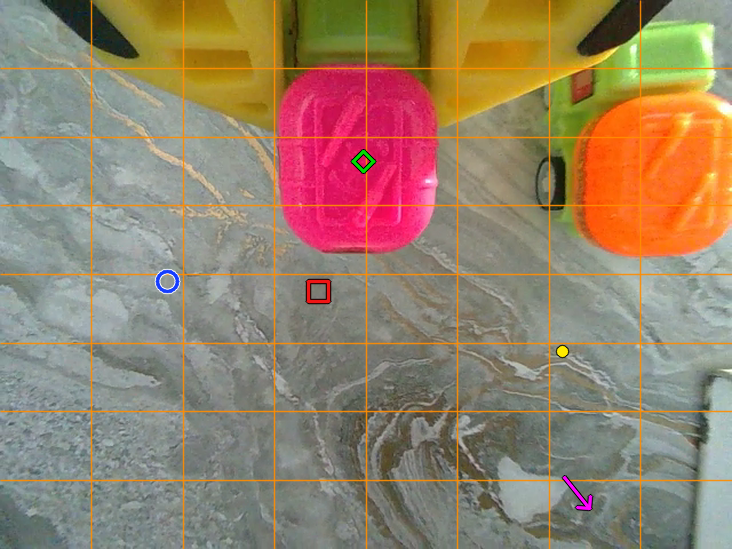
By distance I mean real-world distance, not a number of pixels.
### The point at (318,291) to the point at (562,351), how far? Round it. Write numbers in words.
seven centimetres

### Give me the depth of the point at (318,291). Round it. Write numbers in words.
twelve centimetres

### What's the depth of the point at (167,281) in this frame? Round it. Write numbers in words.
twelve centimetres

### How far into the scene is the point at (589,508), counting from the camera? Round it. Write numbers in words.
thirteen centimetres

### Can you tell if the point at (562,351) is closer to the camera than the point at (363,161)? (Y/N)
N

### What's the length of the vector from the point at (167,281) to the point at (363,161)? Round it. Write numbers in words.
eight centimetres

